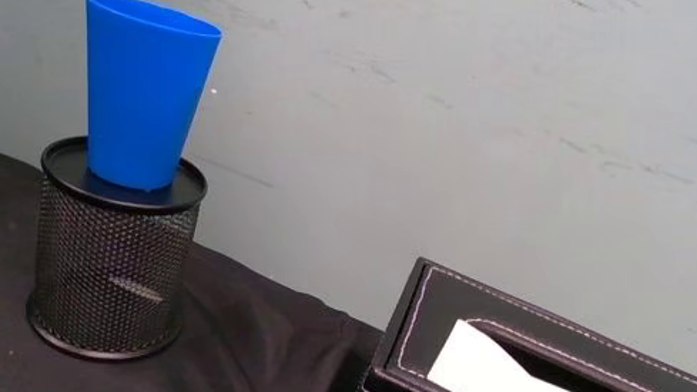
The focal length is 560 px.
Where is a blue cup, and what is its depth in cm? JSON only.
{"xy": [151, 54], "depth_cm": 24.3}
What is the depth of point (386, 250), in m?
0.72
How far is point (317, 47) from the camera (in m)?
0.65
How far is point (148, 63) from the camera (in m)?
0.25
